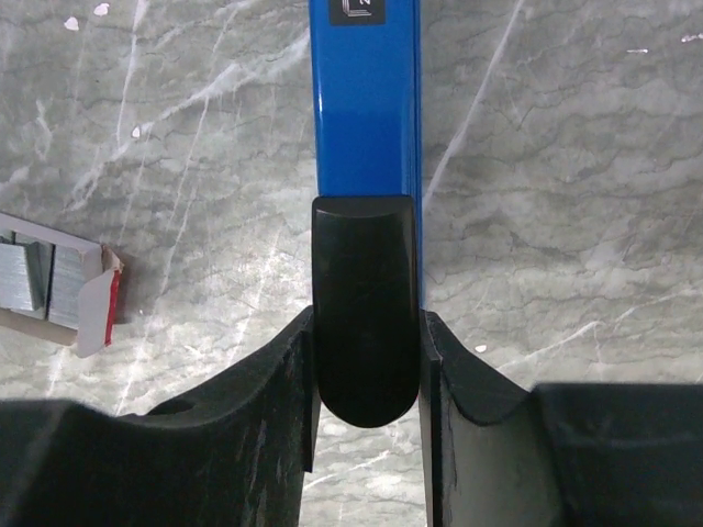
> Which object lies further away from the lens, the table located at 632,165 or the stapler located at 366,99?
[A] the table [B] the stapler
[A]
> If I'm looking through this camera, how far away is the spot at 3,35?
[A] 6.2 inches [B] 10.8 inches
[A]
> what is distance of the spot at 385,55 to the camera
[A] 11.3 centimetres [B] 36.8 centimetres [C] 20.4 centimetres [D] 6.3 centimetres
[A]
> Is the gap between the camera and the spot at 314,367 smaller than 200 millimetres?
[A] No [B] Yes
[B]
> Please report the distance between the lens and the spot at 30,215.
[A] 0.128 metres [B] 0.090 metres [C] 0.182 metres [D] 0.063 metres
[C]
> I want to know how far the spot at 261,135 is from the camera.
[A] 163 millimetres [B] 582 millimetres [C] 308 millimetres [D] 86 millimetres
[A]
